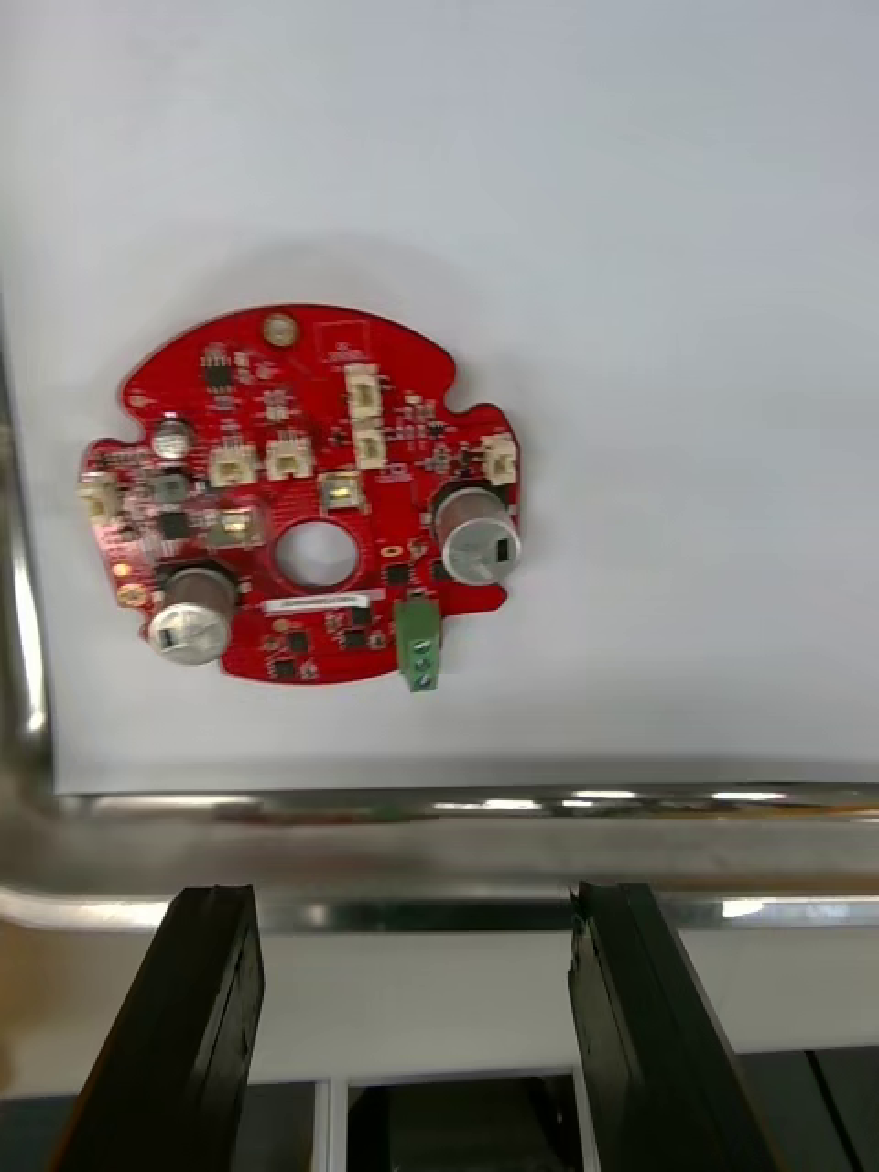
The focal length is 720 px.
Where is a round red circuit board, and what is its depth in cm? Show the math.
Position in the image: (304, 495)
Edge pixels: (79, 483), (519, 507)
Size in the image = √((519 - 79)² + (507 - 483)²) = 441 px
True size ≈ 9.2 cm
Distance from the camera = focal length · true size / size in the image = 720 · 9.2 / 441 = 15.0 cm
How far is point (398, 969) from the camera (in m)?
0.225
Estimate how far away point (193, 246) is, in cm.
14.1
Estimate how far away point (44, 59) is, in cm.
12.7
